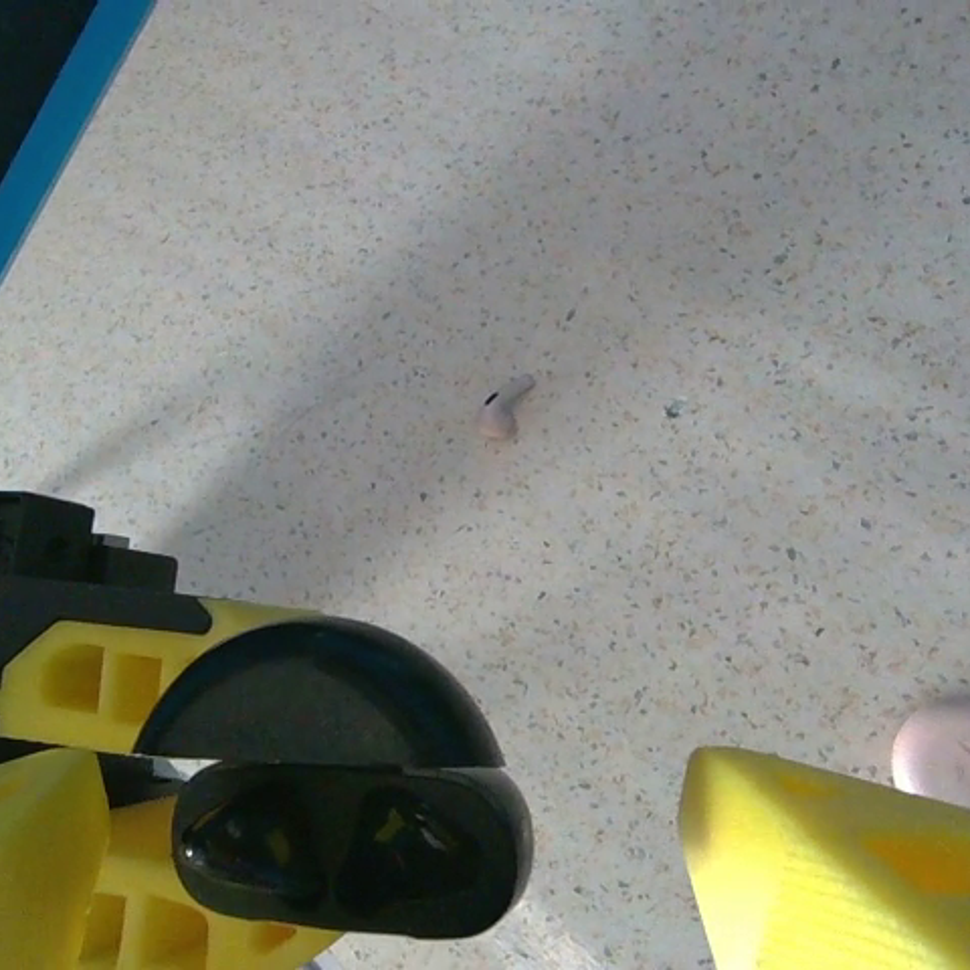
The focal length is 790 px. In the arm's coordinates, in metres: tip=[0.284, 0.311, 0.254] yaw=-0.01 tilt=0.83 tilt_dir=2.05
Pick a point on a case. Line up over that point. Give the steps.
Case: at (336, 839)
Where the gripper would land: (402, 784)
Error right in the picture ≈ -0.009 m
Error up in the picture ≈ -0.007 m
Picture right, in the arm's axes = (cos(yaw), sin(yaw)) = (cos(-0.01), sin(-0.01)) = (1.000, -0.010)
Picture up, in the arm's axes = (-sin(yaw), cos(yaw)) = (0.010, 1.000)
Move = error right · picture right + error up · picture up = -0.009 · (1.000, -0.010) + (-0.007) · (0.010, 1.000) = (-0.009, -0.007) m
New position = tip + move = (0.284, 0.311) + (-0.009, -0.007) = (0.275, 0.304) m
Distance to move = √((-0.009)² + (-0.007)²) = 0.011 m
Lined up before moving (within 0.02 m)? 0.011 < 0.02, so yes
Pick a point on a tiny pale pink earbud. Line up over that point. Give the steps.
Tiny pale pink earbud: at (502, 409)
Where the gripper would land: (402, 784)
Error right in the picture ≈ -0.061 m (measured in the arm's xy plane; from this camera angle, the point appears right of the landing spot)
Error up in the picture ≈ 0.133 m
Picture right, in the arm's axes = (cos(yaw), sin(yaw)) = (cos(-0.01), sin(-0.01)) = (1.000, -0.010)
Picture up, in the arm's axes = (-sin(yaw), cos(yaw)) = (0.010, 1.000)
Move = error right · picture right + error up · picture up = -0.061 · (1.000, -0.010) + 0.133 · (0.010, 1.000) = (-0.060, 0.134) m
New position = tip + move = (0.284, 0.311) + (-0.060, 0.134) = (0.224, 0.445) m
Distance to move = √((-0.060)² + 0.134²) = 0.147 m
Lined up before moving (within 0.02 m)? 0.147 ≥ 0.02, so no
